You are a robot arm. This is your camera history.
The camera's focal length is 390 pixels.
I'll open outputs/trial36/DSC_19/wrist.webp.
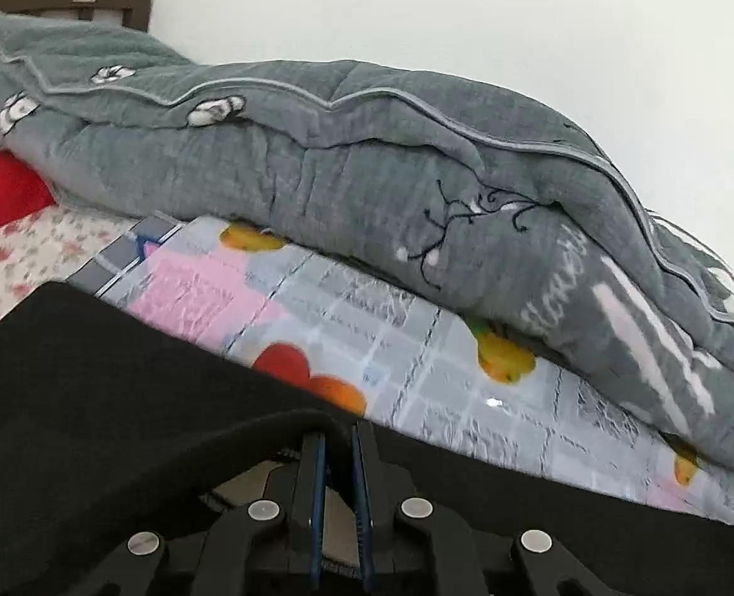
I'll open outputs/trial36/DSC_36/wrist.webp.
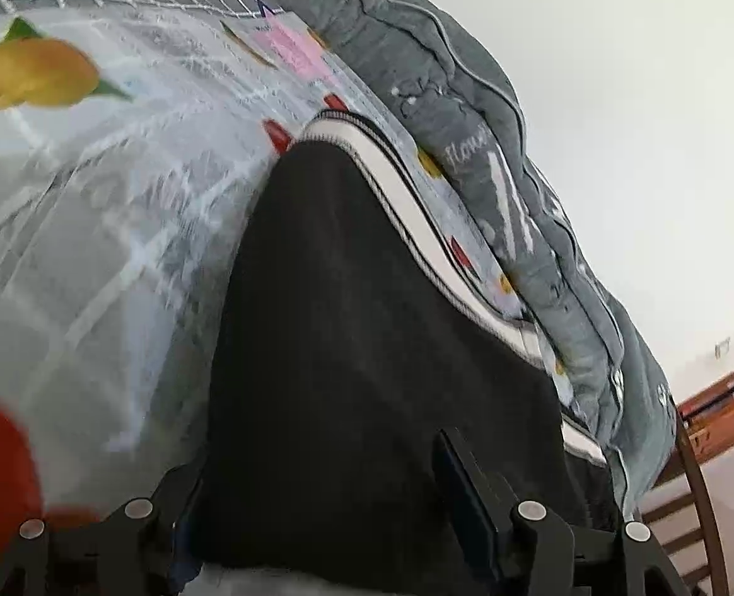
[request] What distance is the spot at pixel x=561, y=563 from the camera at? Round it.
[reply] 5 centimeters
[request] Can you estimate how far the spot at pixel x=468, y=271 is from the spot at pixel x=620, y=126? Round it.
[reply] 65 centimeters
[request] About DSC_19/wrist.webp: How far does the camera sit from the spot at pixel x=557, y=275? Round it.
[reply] 27 centimeters
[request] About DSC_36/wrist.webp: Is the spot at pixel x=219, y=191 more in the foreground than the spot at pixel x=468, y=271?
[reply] Yes
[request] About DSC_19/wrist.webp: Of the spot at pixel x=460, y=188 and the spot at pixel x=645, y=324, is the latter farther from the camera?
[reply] No
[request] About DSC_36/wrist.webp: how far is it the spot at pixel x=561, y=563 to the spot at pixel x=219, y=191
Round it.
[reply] 16 centimeters
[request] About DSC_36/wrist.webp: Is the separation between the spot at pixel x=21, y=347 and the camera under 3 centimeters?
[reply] No
